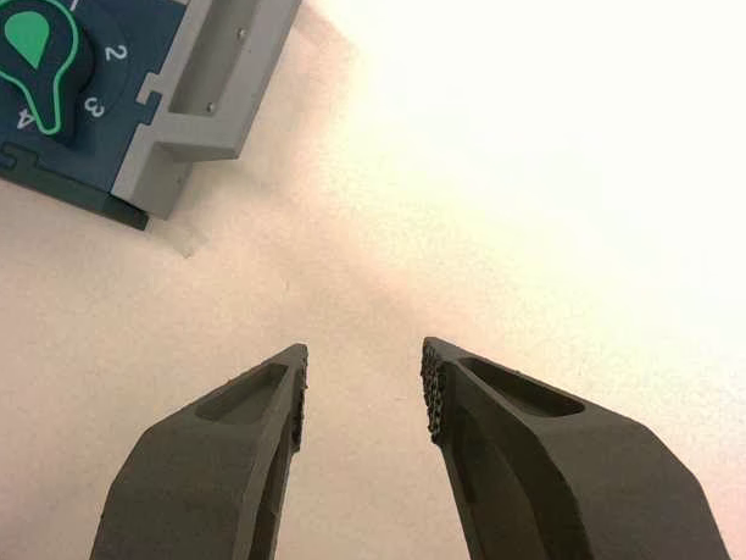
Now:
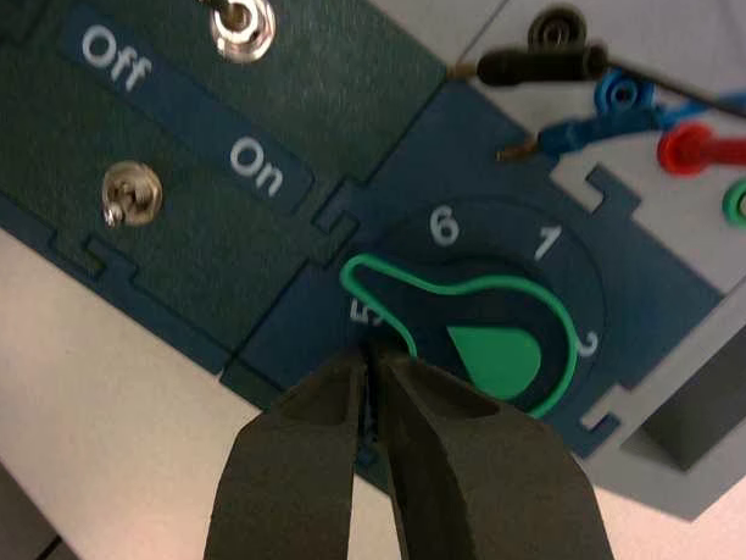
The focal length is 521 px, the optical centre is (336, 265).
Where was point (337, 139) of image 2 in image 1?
out of view
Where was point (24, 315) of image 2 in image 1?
out of view
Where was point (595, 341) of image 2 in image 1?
[124, 49]
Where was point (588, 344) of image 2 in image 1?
[120, 52]
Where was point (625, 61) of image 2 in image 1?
out of view
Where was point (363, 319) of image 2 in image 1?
out of view
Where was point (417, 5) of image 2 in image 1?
out of view
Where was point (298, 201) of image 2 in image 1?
out of view
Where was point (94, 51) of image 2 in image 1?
out of view
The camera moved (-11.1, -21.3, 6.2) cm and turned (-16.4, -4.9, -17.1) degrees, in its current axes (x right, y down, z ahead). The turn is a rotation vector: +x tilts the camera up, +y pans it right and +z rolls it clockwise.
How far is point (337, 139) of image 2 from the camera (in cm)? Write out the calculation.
In image 1: out of view, so can't triangulate
Depth: about 13.8 cm
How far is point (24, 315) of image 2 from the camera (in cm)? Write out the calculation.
In image 1: out of view, so can't triangulate
Depth: about 24.8 cm
